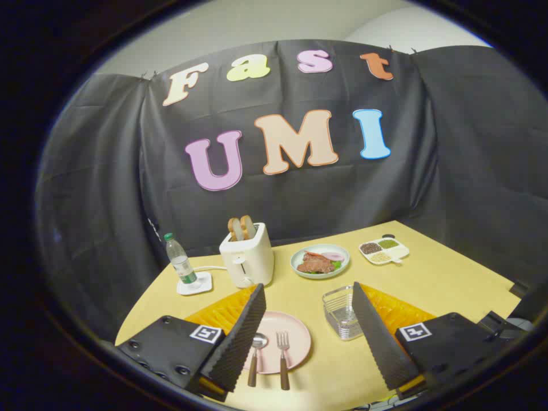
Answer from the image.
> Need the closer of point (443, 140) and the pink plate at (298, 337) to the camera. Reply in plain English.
The pink plate at (298, 337) is nearer.
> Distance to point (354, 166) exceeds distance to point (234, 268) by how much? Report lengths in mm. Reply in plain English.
272 mm farther.
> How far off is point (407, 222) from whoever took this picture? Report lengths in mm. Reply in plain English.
Roughly 799 mm from the viewpoint.
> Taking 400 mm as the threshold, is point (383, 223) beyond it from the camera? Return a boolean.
true
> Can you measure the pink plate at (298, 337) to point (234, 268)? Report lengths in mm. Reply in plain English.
Around 288 mm.
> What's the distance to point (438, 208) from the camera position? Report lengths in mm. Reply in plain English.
Around 722 mm.
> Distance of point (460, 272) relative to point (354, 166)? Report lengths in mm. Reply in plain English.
The distance is about 675 mm.
